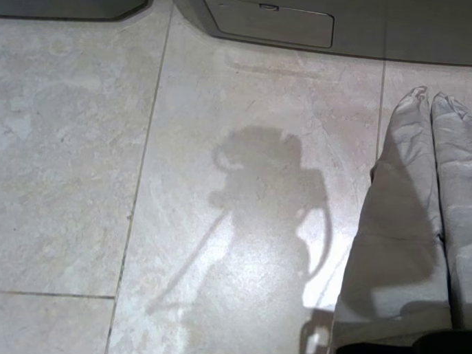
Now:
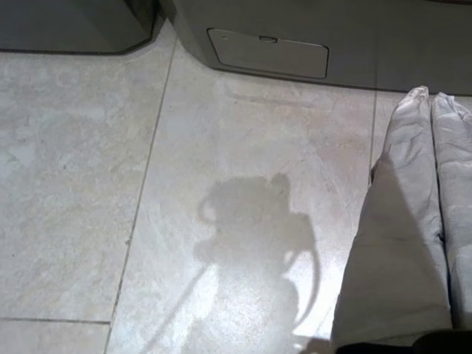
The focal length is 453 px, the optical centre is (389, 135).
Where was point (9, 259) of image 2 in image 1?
[11, 233]
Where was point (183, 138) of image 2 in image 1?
[183, 110]
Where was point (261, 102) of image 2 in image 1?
[264, 72]
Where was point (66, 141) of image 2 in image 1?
[62, 113]
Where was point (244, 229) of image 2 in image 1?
[247, 205]
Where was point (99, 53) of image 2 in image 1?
[93, 19]
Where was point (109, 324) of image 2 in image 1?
[114, 299]
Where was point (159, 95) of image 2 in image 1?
[157, 65]
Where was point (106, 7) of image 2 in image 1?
out of view
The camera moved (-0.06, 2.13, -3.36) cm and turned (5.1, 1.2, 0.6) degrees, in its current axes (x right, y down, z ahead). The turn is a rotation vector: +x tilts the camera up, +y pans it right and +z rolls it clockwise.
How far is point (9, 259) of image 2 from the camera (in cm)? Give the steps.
Match in image 1: (11, 233)
Lens distortion: small
Corrected for the turn = (11, 233) rotated by (-5.1, -1.2, -0.6) degrees = (-14, 283)
Shift in y = 283 - 259 = 24 px
Pixels from centre = 283 - 135 = 148 px
Depth = (focal length * move down - pixels from centre * move ahead) / shift = (453 * 2.13 - 148 * (-3.36)) / 24 = (964.89 - (-497.28)) / 24 = 1462.17 / 24 = 60.9 cm
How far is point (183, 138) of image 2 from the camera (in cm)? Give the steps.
Match in image 1: (183, 110)
Lens distortion: small
Corrected for the turn = (183, 110) rotated by (-5.1, -1.2, -0.6) degrees = (172, 153)
Shift in y = 153 - 138 = 15 px
Pixels from centre = 153 - 135 = 18 px
Depth = (focal length * move down - pixels from centre * move ahead) / shift = (453 * 2.13 - 18 * (-3.36)) / 15 = (964.89 - (-60.48)) / 15 = 1025.37 / 15 = 68.4 cm
